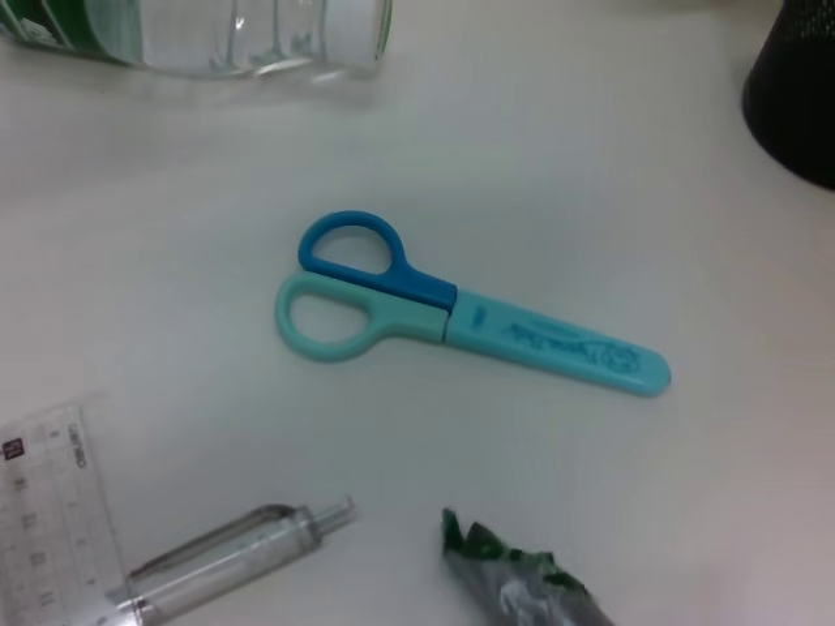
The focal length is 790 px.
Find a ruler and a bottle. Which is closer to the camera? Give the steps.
Ruler: at (52, 498), depth ≈ 20.5 cm
Bottle: at (236, 31), depth ≈ 29.3 cm
Depths: 20.5 < 29.3
Answer: ruler
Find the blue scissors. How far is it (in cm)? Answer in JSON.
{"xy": [457, 309], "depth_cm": 24.7}
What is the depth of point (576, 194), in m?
0.283
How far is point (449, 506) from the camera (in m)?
0.221
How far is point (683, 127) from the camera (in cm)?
30.2
